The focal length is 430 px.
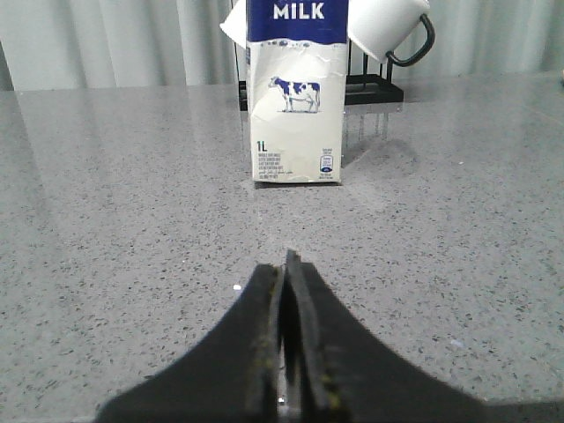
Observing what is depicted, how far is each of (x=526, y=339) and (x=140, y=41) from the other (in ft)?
2.28

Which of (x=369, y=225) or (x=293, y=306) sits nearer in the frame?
(x=293, y=306)

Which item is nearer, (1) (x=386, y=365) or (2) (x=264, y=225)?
(1) (x=386, y=365)

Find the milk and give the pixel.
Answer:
[295,92]

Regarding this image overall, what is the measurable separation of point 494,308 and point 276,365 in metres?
0.19

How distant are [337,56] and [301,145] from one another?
72 mm

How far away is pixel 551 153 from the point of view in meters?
0.42

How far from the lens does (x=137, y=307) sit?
23.3 cm

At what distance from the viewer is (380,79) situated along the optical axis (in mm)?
671

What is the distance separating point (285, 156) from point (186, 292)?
0.15 meters

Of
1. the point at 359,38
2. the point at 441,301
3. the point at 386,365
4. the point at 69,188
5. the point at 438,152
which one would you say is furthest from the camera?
the point at 359,38

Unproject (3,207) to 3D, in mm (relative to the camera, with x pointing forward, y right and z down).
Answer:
(346, -220, 11)

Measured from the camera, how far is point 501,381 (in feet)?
0.61

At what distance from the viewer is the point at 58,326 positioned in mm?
222

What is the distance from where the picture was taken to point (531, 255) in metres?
0.27

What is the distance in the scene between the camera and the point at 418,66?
754 mm

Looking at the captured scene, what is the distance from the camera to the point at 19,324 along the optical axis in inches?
8.84

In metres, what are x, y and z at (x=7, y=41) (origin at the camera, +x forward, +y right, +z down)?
(0.698, -0.438, -0.242)
